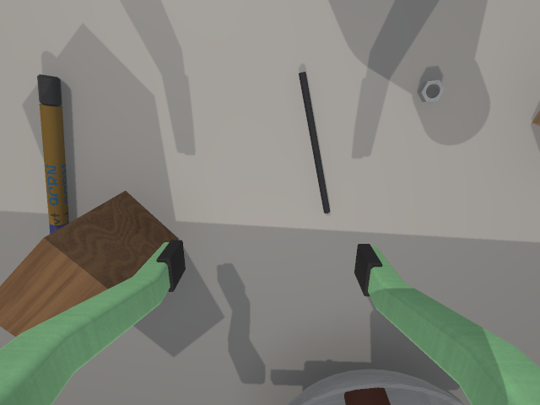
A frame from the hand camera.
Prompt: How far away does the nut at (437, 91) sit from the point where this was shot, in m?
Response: I'd estimate 0.147 m.

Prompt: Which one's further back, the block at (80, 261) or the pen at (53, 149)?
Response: The farther one is the pen.

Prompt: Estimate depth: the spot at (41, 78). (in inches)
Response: Approximately 5.7 in.

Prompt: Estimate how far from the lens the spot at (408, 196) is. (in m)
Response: 0.168 m or so.

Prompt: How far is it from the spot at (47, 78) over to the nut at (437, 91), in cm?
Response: 19.2 cm or so.

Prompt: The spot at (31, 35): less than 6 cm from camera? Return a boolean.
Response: False

